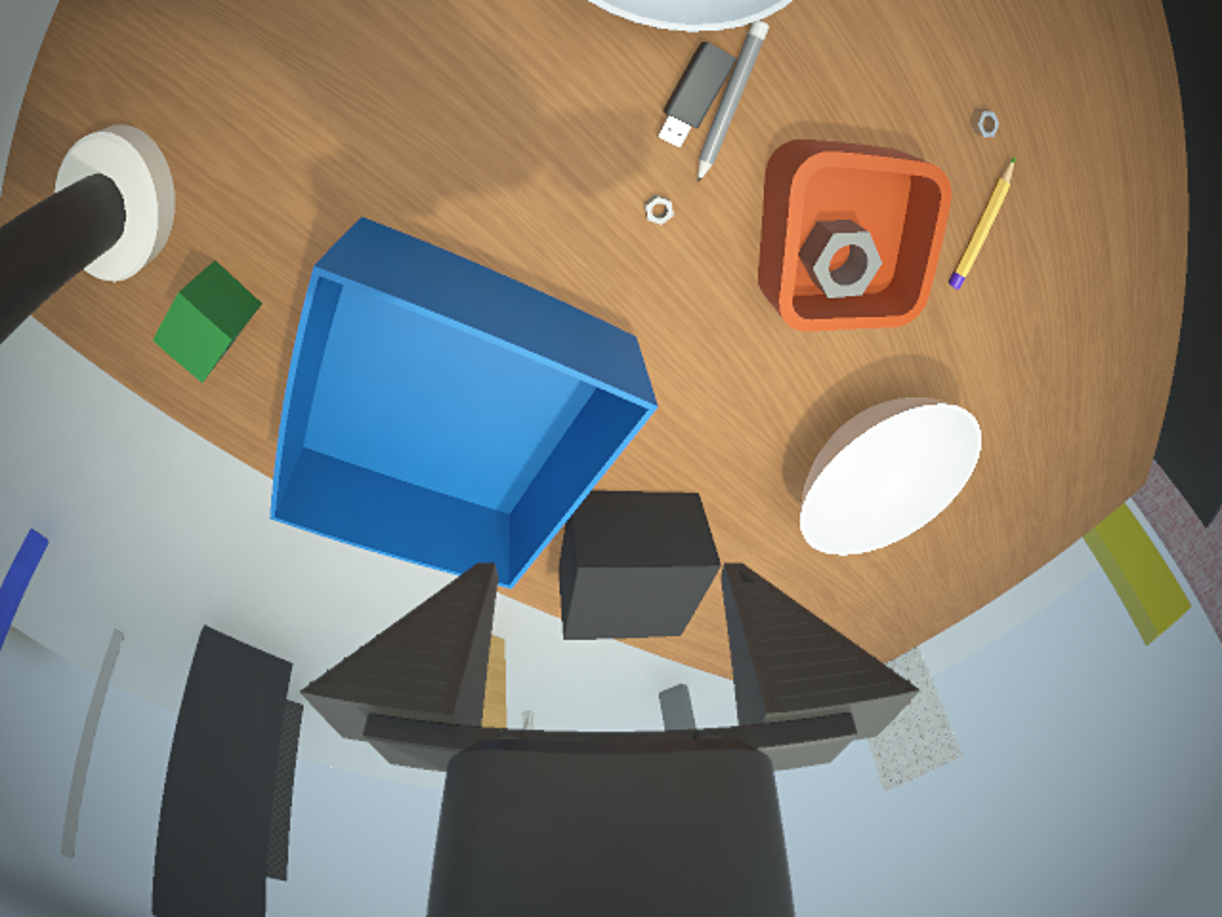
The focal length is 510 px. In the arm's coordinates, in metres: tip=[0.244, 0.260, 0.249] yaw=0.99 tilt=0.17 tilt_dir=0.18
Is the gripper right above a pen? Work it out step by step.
Pen: pixel (732, 96)
Spot straight below the gripper: (569, 280)
Gap right in the image ≈ 0.076 m
Gap up in the image ≈ 0.100 m
Image right, in the arm's axes = (cos(yaw), sin(yaw)) = (cos(0.99), sin(0.99)) = (0.549, 0.836)
Image up, in the arm's axes = (-sin(yaw), cos(yaw)) = (-0.836, 0.549)
Move = gap right · image right + gap up · image up = 0.076 · (0.549, 0.836) + 0.100 · (-0.836, 0.549) = (-0.042, 0.118) m
New position = tip + move = (0.244, 0.260) + (-0.042, 0.118) = (0.202, 0.378) m
Distance to move = √((-0.042)² + 0.118²) = 0.125 m
Lined up (within 0.02 m)? 0.125 ≥ 0.02, so no
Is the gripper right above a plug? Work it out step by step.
Plug: pixel (695, 92)
Spot straight below the gripper: (569, 280)
Gap right in the image ≈ 0.058 m
Gap up in the image ≈ 0.101 m
Image right, in the arm's axes = (cos(yaw), sin(yaw)) = (cos(0.99), sin(0.99)) = (0.549, 0.836)
Image up, in the arm's axes = (-sin(yaw), cos(yaw)) = (-0.836, 0.549)
Move = gap right · image right + gap up · image up = 0.058 · (0.549, 0.836) + 0.101 · (-0.836, 0.549) = (-0.053, 0.104) m
New position = tip + move = (0.244, 0.260) + (-0.053, 0.104) = (0.191, 0.364) m
Distance to move = √((-0.053)² + 0.104²) = 0.117 m
Lined up (within 0.02 m)? 0.117 ≥ 0.02, so no
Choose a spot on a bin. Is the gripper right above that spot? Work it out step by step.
Bin: pixel (447, 407)
Spot straight below the gripper: (569, 280)
Gap right in the image ≈ -0.079 m
Gap up in the image ≈ -0.075 m
Image right, in the arm's axes = (cos(yaw), sin(yaw)) = (cos(0.99), sin(0.99)) = (0.549, 0.836)
Image up, in the arm's axes = (-sin(yaw), cos(yaw)) = (-0.836, 0.549)
Move = gap right · image right + gap up · image up = -0.079 · (0.549, 0.836) + (-0.075) · (-0.836, 0.549) = (0.019, -0.107) m
New position = tip + move = (0.244, 0.260) + (0.019, -0.107) = (0.263, 0.153) m
Distance to move = √(0.019² + (-0.107)²) = 0.109 m
Lined up (within 0.02 m)? 0.109 ≥ 0.02, so no
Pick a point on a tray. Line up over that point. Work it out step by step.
Tray: pixel (860, 199)
Spot straight below the gripper: (569, 280)
Gap right in the image ≈ 0.159 m
Gap up in the image ≈ 0.053 m
Image right, in the arm's axes = (cos(yaw), sin(yaw)) = (cos(0.99), sin(0.99)) = (0.549, 0.836)
Image up, in the arm's axes = (-sin(yaw), cos(yaw)) = (-0.836, 0.549)
Move = gap right · image right + gap up · image up = 0.159 · (0.549, 0.836) + 0.053 · (-0.836, 0.549) = (0.043, 0.162) m
New position = tip + move = (0.244, 0.260) + (0.043, 0.162) = (0.287, 0.422) m
Distance to move = √(0.043² + 0.162²) = 0.168 m
Lined up to begin with (within 0.02 m)? 0.168 ≥ 0.02, so no
